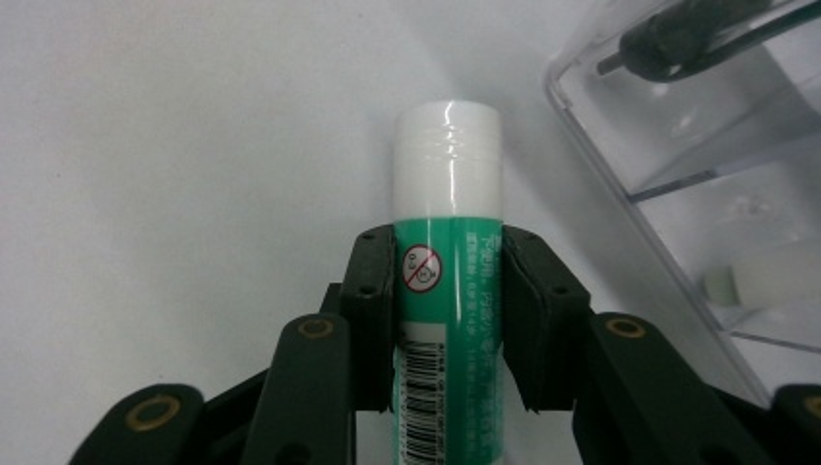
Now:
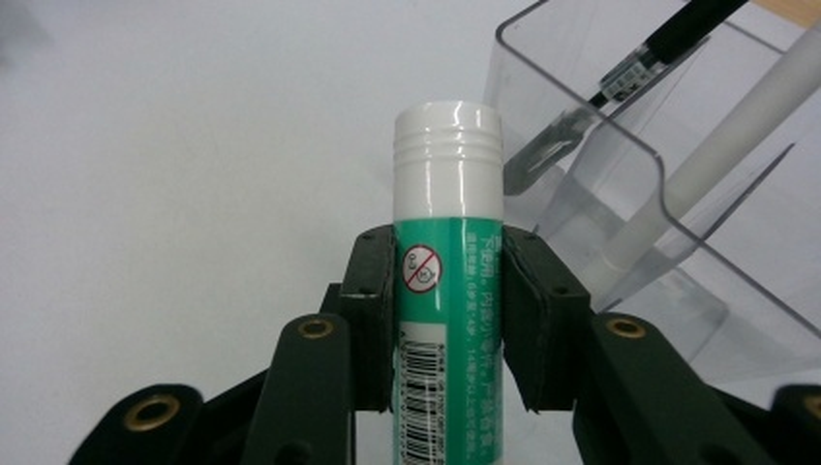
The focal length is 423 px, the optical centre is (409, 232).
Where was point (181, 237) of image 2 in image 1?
[40, 84]
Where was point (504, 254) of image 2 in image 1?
on the gripper
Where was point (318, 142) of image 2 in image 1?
out of view
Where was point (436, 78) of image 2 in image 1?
out of view
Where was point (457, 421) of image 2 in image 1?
moved
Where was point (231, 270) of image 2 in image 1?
[128, 157]
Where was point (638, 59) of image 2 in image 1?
out of view
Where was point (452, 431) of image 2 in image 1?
moved
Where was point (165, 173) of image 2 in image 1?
out of view
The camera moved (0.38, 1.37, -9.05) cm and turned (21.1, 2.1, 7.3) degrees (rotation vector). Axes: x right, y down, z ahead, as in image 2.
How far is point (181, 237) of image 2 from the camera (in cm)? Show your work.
Same point in image 1: (40, 84)
Lens distortion: small
Corrected for the turn = (40, 84) rotated by (-21.1, -2.1, -7.3) degrees = (21, 291)
Shift in x = 21 − 181 = -160 px
Pixels from centre = 21 − 409 = -388 px
Depth = (focal length × move right − pixels from centre × move ahead) / shift = (423 × 0.38 − (-388) × (-9.05)) / (-160) = (160.74 − 3511.4) / (-160) = -3350.66 / (-160) = 20.9 cm
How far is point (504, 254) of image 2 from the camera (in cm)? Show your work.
Same point in image 1: it moves with the camera, so can't triangulate
Depth by eye ≈ 7.9 cm
